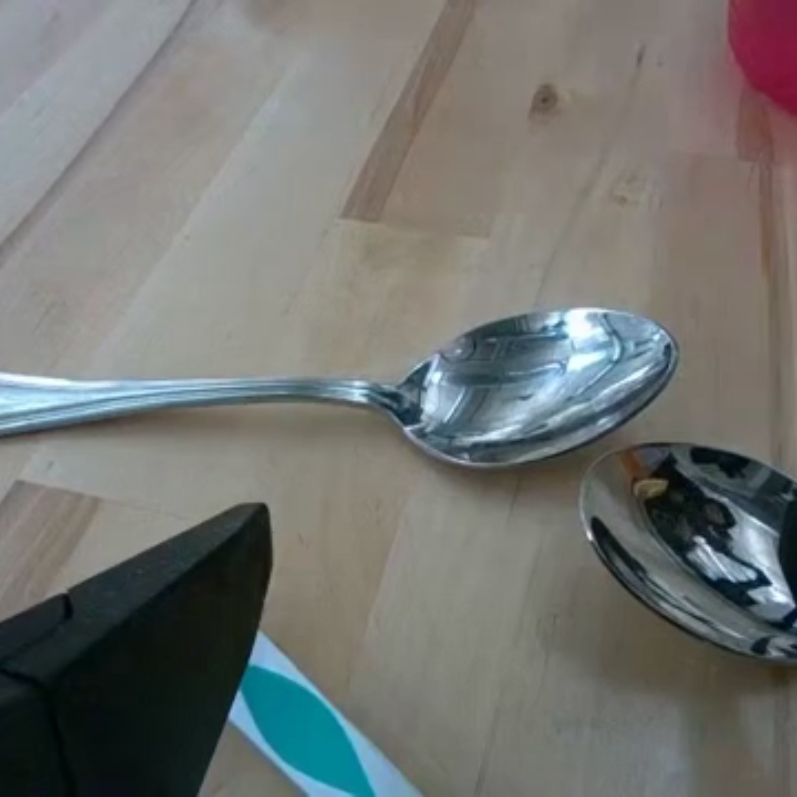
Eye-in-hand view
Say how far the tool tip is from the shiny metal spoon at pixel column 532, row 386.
The gap is 1.9 in.
